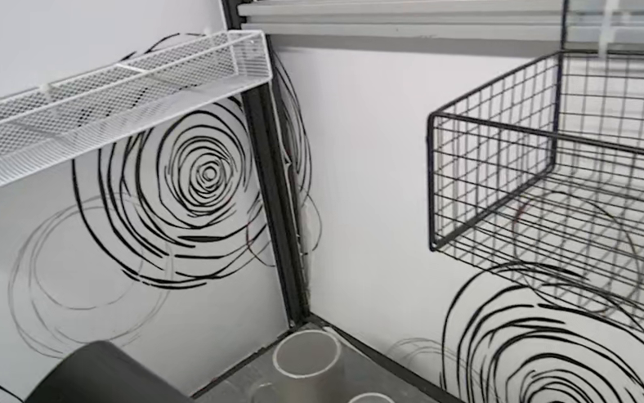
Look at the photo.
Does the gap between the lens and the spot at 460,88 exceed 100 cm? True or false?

false

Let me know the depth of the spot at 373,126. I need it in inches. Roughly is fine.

That's 26 in.

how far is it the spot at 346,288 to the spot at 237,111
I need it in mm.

It's about 282 mm.

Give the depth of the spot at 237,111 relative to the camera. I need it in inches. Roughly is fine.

30 in.

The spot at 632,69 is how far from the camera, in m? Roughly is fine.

Around 0.39 m.

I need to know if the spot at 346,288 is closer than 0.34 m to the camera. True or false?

false

